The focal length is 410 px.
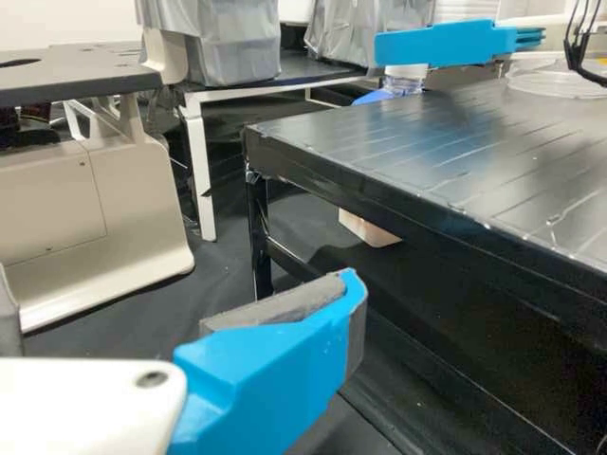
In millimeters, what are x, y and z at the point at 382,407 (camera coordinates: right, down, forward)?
(52, 118, 275)

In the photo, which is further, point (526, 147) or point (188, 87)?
point (188, 87)

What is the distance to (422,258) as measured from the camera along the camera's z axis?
1.423 ft

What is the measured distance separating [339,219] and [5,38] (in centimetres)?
70.7

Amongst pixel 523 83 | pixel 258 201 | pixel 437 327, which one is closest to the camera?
pixel 258 201

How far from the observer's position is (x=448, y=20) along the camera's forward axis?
1.647 feet

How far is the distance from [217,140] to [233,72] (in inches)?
14.35

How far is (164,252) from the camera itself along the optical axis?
384 mm

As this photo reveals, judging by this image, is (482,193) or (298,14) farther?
(298,14)

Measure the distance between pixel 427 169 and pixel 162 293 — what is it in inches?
10.40

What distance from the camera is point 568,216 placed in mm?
163

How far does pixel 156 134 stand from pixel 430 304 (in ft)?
0.96

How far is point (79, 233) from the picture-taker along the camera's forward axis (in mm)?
334

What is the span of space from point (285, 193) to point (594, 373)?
37.9 cm

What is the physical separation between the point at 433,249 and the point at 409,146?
8.3 centimetres

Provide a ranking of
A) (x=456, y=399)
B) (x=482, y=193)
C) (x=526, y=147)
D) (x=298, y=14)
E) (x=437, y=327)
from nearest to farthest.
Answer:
(x=482, y=193) < (x=456, y=399) < (x=526, y=147) < (x=437, y=327) < (x=298, y=14)

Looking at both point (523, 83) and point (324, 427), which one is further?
point (523, 83)

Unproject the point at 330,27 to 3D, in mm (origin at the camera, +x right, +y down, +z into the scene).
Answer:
(33, -246, 511)

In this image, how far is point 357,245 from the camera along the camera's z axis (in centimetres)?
45.3

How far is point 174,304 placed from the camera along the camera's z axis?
0.36 meters

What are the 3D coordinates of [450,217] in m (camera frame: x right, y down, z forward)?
(0.060, -0.004, 0.169)

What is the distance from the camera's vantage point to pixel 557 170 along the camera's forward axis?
0.680 feet

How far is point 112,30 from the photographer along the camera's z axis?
0.83 meters
